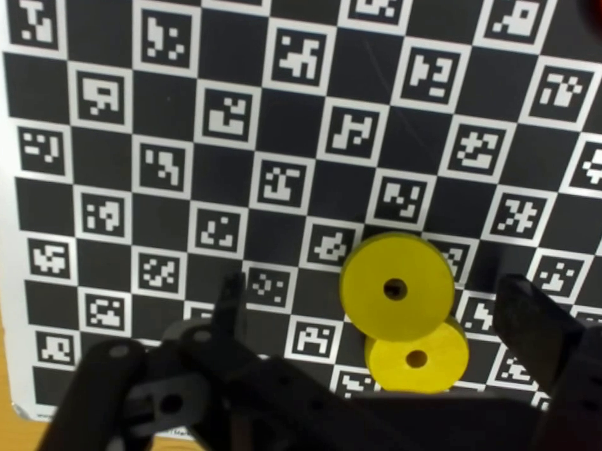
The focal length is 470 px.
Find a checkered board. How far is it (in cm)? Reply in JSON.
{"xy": [227, 131], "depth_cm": 14.9}
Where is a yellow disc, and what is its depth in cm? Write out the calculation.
Pixel: (397, 283)
Opposite edges: (340, 286), (453, 286)
Span in the image = 453 - 340 = 113 px
Physical span ~ 3.6 cm
Depth = focal length * physical span / span in the image = 470 * 3.6 / 113 = 15.0 cm
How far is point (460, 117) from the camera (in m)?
0.145
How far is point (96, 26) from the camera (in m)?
0.139
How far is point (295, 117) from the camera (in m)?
0.147
